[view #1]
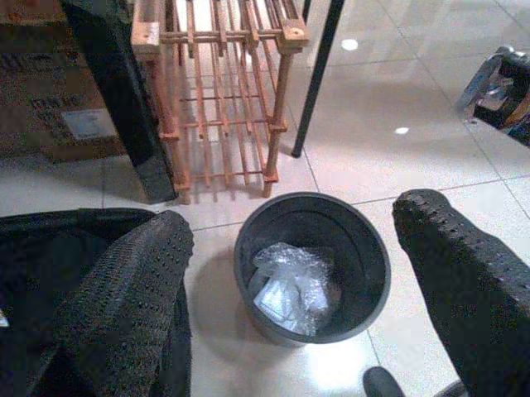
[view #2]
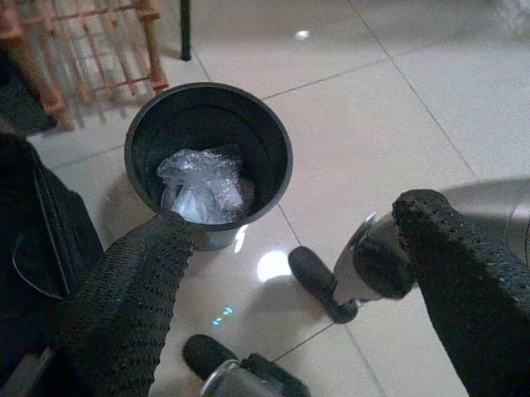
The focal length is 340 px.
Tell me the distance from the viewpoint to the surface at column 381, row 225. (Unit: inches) 15.5 inches.
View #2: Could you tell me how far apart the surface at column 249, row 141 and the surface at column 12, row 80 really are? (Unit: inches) 16.5 inches.
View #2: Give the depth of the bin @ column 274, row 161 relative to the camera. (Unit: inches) 22.8 inches.
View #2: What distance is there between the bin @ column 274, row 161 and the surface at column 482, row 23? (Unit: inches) 39.8 inches.
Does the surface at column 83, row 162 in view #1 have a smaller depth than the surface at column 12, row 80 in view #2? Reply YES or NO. NO.
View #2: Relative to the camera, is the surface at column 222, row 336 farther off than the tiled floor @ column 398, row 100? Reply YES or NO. NO.
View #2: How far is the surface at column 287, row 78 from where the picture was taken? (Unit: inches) 34.4 inches.
